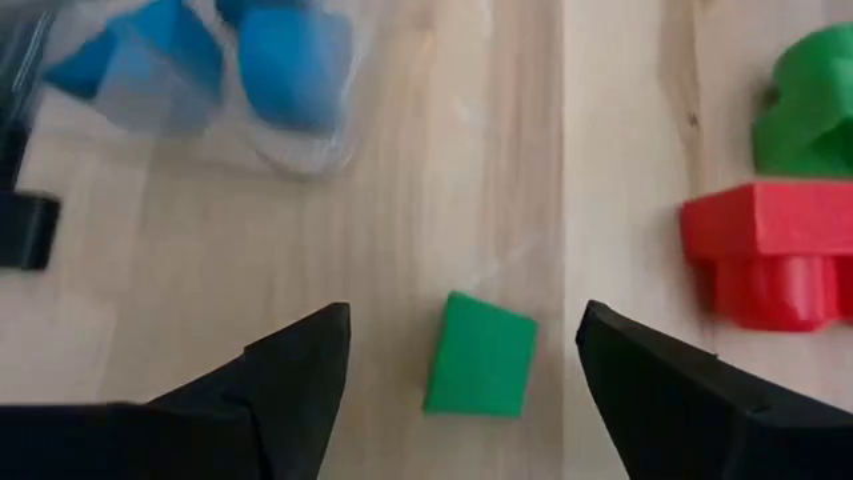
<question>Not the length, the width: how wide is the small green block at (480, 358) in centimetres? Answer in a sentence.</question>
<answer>The width across the small green block at (480, 358) works out to 2.7 cm.</answer>
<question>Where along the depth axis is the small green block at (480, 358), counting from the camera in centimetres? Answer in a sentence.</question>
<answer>The small green block at (480, 358) lies at roughly 11.9 cm from the camera.</answer>
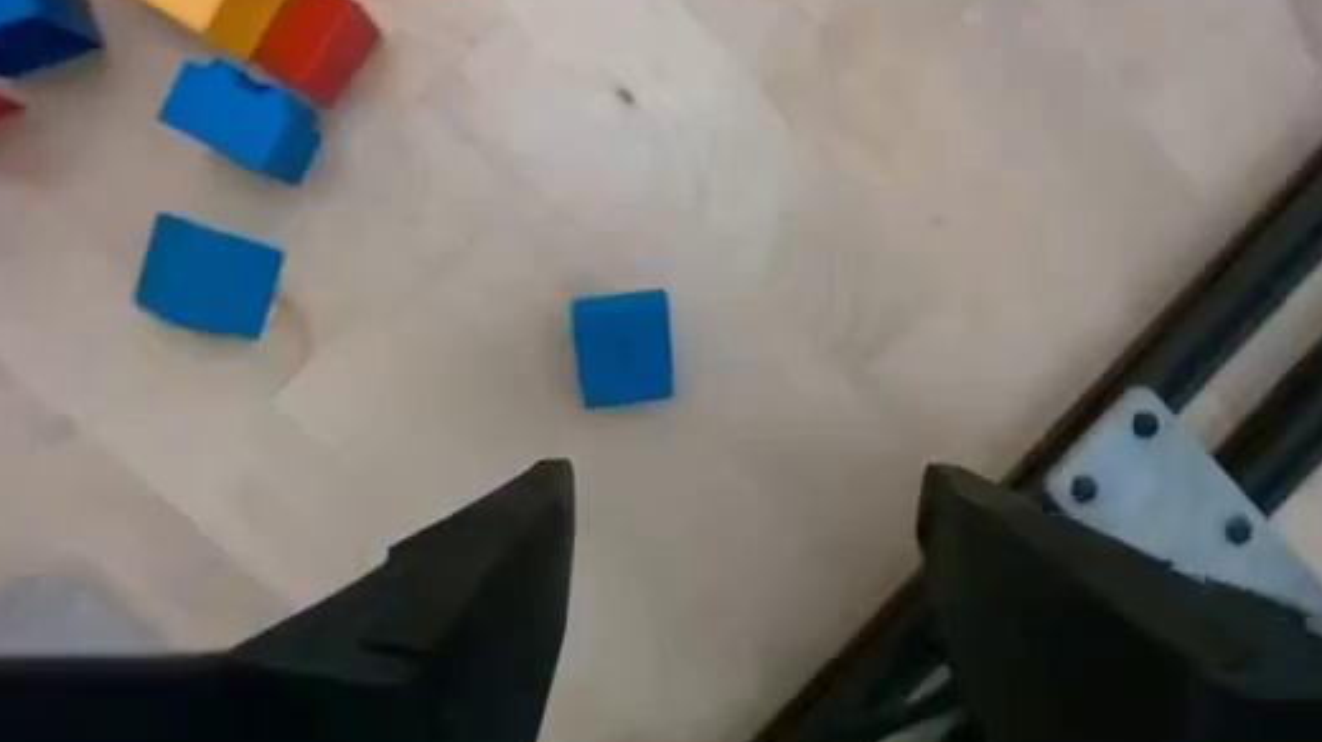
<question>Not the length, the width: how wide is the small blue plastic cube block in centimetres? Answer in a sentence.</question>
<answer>The width across the small blue plastic cube block works out to 3.4 cm.</answer>
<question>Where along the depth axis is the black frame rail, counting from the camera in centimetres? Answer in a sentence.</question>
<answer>The black frame rail lies at roughly 31.1 cm from the camera.</answer>
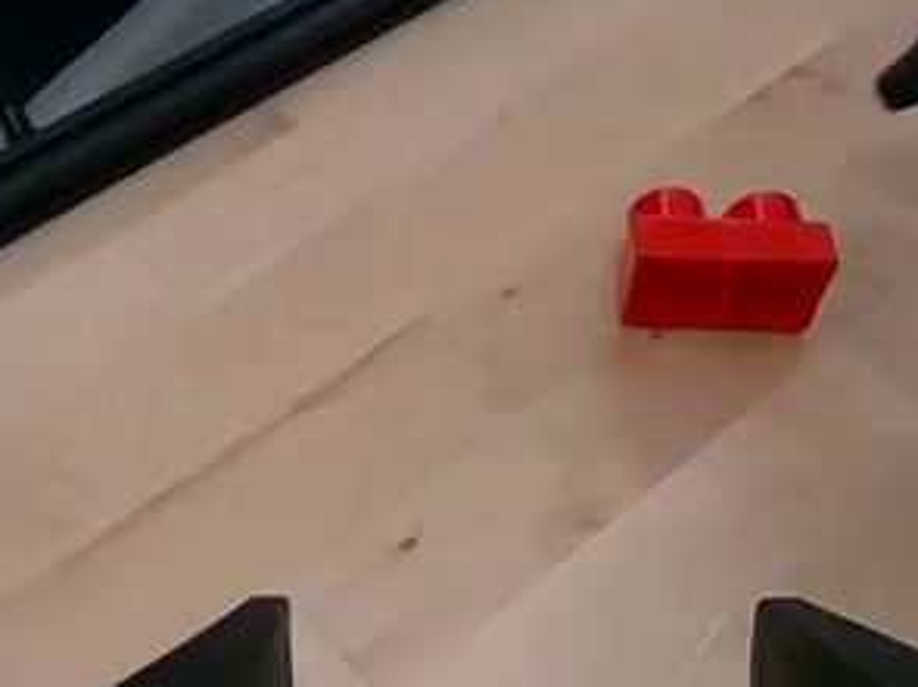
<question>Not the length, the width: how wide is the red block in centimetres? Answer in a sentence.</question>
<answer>The width across the red block works out to 4.1 cm.</answer>
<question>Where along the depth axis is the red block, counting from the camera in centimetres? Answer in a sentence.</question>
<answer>The red block lies at roughly 31.5 cm from the camera.</answer>
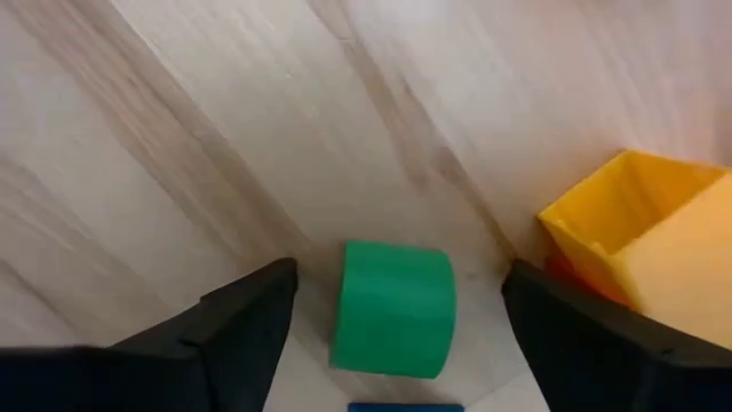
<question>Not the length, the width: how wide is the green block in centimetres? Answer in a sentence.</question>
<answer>The width across the green block works out to 2.8 cm.</answer>
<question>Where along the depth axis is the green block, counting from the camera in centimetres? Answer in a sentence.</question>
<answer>The green block lies at roughly 8.9 cm from the camera.</answer>
